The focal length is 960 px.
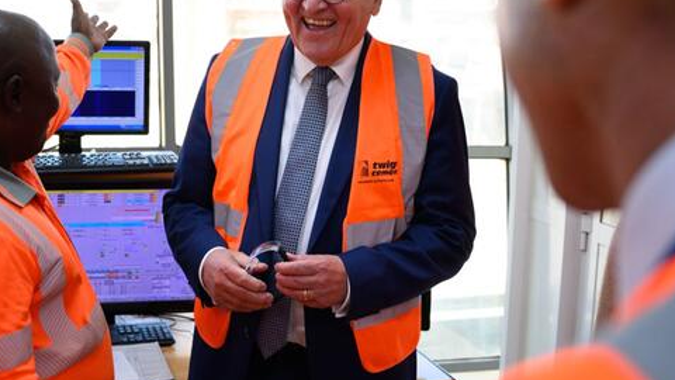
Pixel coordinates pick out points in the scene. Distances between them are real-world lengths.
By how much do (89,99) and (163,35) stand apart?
1660 mm

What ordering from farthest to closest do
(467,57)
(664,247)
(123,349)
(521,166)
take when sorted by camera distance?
(467,57)
(521,166)
(123,349)
(664,247)

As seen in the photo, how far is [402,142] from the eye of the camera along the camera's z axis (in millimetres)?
2183

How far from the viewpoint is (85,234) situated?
8.97 feet

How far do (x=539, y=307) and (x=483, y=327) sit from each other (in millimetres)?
1070

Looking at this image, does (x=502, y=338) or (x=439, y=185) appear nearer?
(x=439, y=185)

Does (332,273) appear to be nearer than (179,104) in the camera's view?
Yes

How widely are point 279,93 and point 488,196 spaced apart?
339 centimetres

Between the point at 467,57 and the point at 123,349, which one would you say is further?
the point at 467,57

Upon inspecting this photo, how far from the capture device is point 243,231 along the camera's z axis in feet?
7.07

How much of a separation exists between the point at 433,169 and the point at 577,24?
1.75 metres

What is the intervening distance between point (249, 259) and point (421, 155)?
47 centimetres

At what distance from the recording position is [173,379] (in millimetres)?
2403

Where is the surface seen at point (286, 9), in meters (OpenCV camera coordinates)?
(-0.12, -0.42, 2.25)

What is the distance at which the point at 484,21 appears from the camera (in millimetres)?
5510

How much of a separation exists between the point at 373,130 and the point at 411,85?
6.4 inches

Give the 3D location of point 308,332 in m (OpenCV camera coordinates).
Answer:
(-0.06, 0.31, 2.08)

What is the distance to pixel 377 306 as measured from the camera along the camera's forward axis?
2051 mm

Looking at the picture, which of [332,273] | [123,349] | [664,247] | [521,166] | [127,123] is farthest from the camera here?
[521,166]

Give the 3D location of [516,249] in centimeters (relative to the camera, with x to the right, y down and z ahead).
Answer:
(83, 28, 444)

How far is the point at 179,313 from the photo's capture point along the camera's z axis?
294 centimetres

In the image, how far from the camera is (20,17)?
168cm

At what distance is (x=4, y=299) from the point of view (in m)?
1.44
